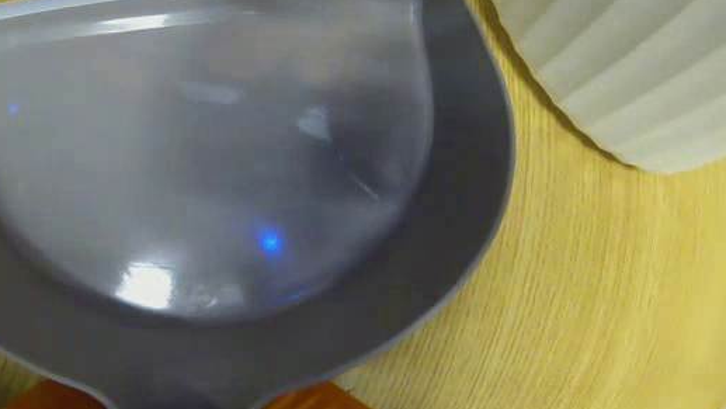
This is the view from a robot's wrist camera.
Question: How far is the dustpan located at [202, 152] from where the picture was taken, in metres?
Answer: I'd say 0.15 m.

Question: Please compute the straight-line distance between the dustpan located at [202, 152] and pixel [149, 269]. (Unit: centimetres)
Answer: About 5 cm.

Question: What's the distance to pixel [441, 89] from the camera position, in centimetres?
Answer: It's roughly 16 cm from the lens.

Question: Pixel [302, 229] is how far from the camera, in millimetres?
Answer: It's roughly 153 mm from the lens.

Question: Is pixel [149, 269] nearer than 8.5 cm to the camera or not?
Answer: no

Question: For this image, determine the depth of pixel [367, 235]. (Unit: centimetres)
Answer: Somewhere near 16 cm.

